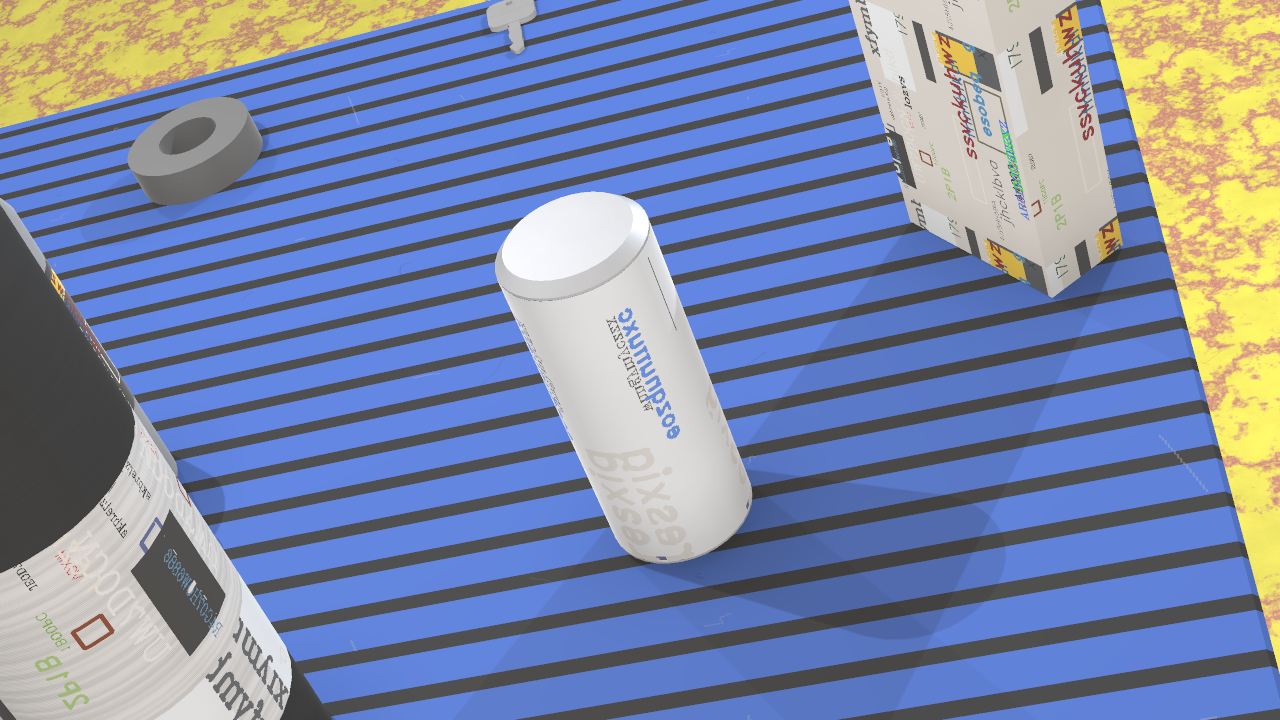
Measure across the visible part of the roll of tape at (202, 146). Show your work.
Physical size ≈ 6.5 cm
Endpoints: (138, 181), (252, 120)
Size in pixels = sqrt((252 - 138)^2 + (181 - 120)^2) = 129 px
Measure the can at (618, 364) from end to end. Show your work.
Physical size ≈ 13.9 cm
Endpoints: (553, 200), (696, 557)
Size in pixels = sqrt((696 - 553)^2 + (557 - 200)^2) = 385 px
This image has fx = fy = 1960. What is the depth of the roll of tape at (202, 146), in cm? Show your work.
Distance from the camera = focal length * physical size / size in pixels = 1960 * 6.5 / 129 = 98.8 cm
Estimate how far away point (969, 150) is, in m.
0.729
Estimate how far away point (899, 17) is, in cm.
71.4
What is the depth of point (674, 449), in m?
0.663
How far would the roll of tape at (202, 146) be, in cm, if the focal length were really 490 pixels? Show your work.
Distance from the camera = focal length * physical size / size in pixels = 490 * 6.5 / 129 = 24.7 cm
